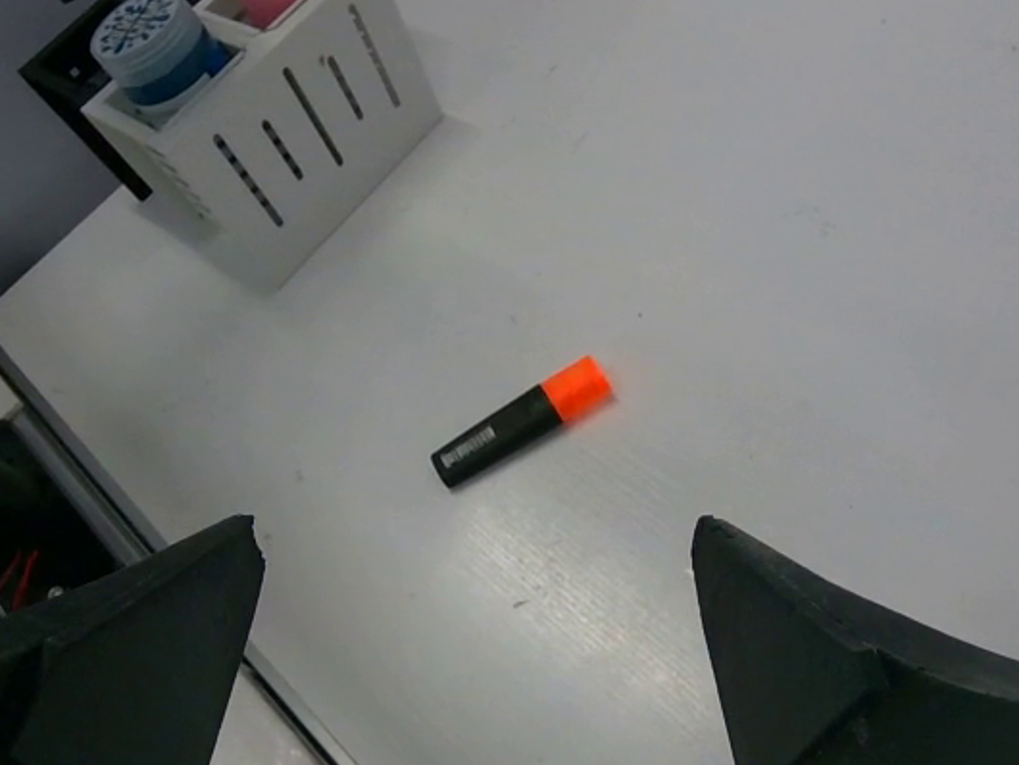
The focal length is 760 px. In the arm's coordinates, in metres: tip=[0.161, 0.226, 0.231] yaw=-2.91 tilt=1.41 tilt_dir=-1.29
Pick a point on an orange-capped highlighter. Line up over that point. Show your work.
Orange-capped highlighter: pixel (577, 387)
Spot straight below the gripper: (651, 723)
Error right in the image ≈ -0.021 m
Error up in the image ≈ 0.170 m
Image right, in the arm's axes = (cos(yaw), sin(yaw)) = (cos(-2.91), sin(-2.91)) = (-0.973, -0.230)
Image up, in the arm's axes = (-sin(yaw), cos(yaw)) = (0.230, -0.973)
Move = error right * image right + error up * image up = -0.021 * (-0.973, -0.230) + 0.170 * (0.230, -0.973) = (0.060, -0.161) m
New position = tip + move = (0.161, 0.226) + (0.060, -0.161) = (0.221, 0.065) m
Length of the move = sqrt(0.060^2 + (-0.161)^2) = 0.172 m
Lined up already (within 0.02 m)? 0.172 >= 0.02, so no
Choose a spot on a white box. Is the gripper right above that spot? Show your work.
White box: pixel (322, 102)
Spot straight below the gripper: (651, 723)
Error right in the image ≈ -0.167 m
Error up in the image ≈ 0.382 m
Image right, in the arm's axes = (cos(yaw), sin(yaw)) = (cos(-2.91), sin(-2.91)) = (-0.973, -0.230)
Image up, in the arm's axes = (-sin(yaw), cos(yaw)) = (0.230, -0.973)
Move = error right * image right + error up * image up = -0.167 * (-0.973, -0.230) + 0.382 * (0.230, -0.973) = (0.250, -0.333) m
New position = tip + move = (0.161, 0.226) + (0.250, -0.333) = (0.411, -0.107) m
Length of the move = sqrt(0.250^2 + (-0.333)^2) = 0.416 m
Lined up (within 0.02 m)? 0.416 >= 0.02, so no
